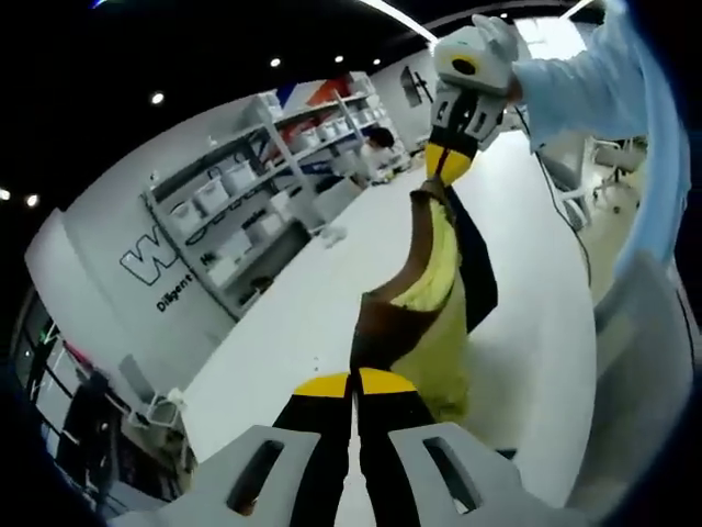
- The point at 381,281 — depth?
[1] 2.2 feet
[2] 4.0 feet
- 1
- The point at 174,259 — depth?
[1] 6.4 feet
[2] 12.2 feet
- 1
- The point at 402,146 — depth?
[1] 14.9 feet
[2] 24.3 feet
[3] 9.1 feet
- 1
